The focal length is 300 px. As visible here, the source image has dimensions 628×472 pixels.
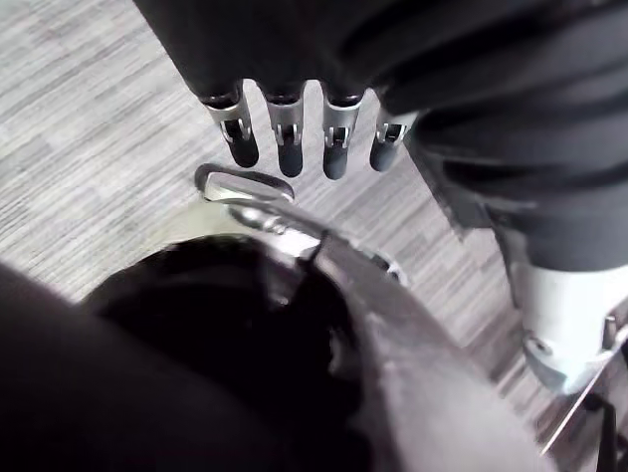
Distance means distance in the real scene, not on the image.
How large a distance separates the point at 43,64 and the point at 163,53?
0.607 ft

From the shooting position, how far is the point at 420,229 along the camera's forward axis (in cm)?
72.9

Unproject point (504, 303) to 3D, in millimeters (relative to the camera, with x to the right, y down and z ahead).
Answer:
(529, 187, 823)

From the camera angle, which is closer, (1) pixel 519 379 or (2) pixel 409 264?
(2) pixel 409 264

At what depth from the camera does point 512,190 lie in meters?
0.065

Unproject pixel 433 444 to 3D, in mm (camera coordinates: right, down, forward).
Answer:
(32, 56, 79)

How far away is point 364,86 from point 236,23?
3.2cm

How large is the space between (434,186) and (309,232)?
0.637 metres

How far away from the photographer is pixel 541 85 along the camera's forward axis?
0.048 m

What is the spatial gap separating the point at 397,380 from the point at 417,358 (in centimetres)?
1.1

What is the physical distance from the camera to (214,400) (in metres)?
0.080

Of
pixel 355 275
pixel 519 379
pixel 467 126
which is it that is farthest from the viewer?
pixel 519 379

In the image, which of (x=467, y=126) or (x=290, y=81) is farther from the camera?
(x=290, y=81)

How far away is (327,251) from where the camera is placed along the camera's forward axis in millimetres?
142

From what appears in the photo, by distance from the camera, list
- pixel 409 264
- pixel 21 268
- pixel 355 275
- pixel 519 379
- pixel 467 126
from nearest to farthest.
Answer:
pixel 467 126 < pixel 355 275 < pixel 21 268 < pixel 409 264 < pixel 519 379

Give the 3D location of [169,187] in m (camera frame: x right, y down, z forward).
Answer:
(-0.265, -0.089, 0.575)

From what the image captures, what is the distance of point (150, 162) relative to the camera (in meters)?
0.564

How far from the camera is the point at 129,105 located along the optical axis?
21.58 inches

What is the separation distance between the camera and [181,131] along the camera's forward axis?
0.574 meters

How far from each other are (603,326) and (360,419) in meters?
0.078

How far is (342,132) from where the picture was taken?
0.142 meters

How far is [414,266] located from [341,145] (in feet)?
2.097
